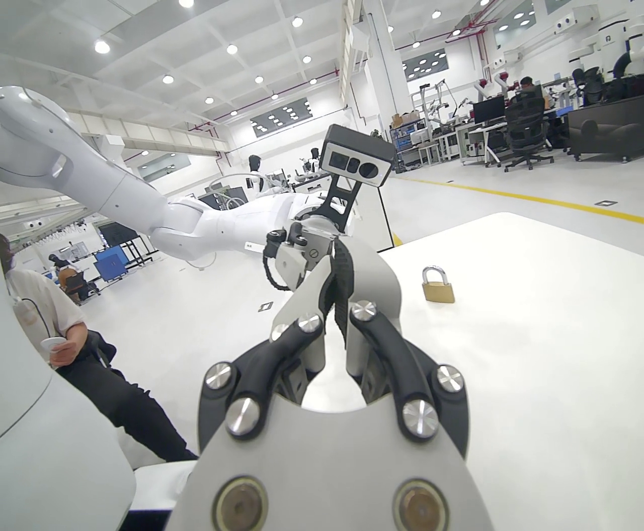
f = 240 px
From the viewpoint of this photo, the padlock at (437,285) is 38 centimeters away.
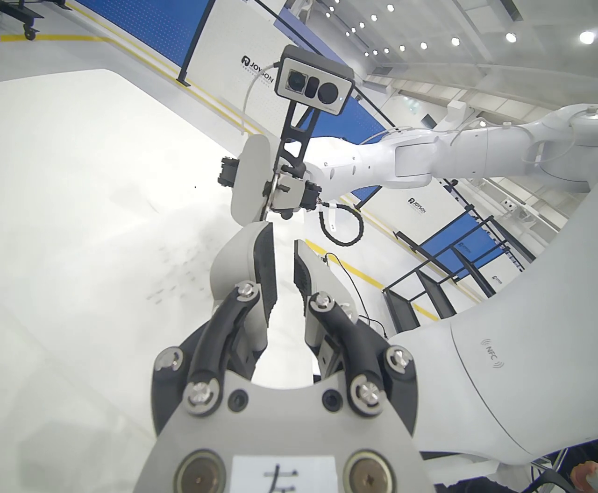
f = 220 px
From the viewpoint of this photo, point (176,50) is 236 centimeters away.
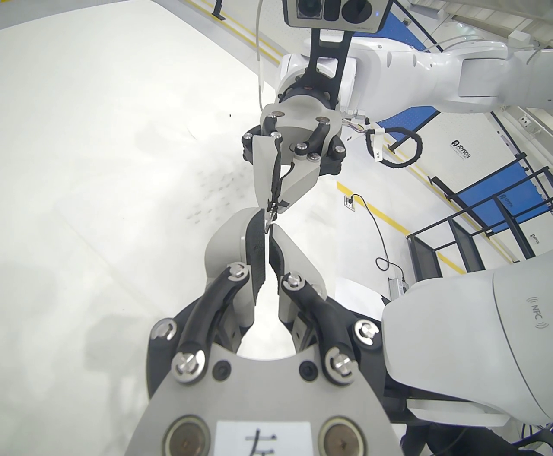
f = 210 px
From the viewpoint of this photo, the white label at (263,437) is 5 centimeters away.
